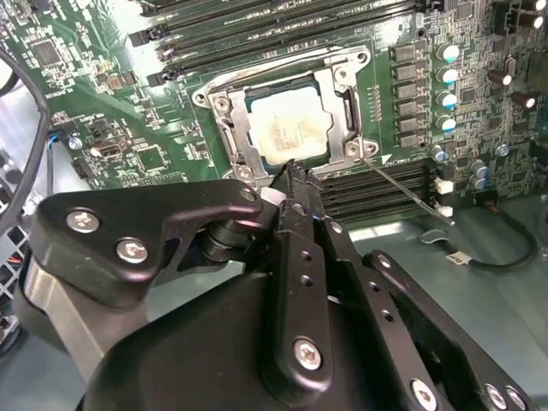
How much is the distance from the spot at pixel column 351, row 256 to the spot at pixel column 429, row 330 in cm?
3.0 centimetres

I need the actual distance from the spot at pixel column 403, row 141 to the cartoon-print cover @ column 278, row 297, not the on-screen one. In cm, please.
no cartoon-print cover visible

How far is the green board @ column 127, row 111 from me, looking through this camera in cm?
20.4 centimetres

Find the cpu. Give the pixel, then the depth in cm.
column 289, row 129, 20.2 centimetres

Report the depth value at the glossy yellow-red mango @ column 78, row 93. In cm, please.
can't see any glossy yellow-red mango

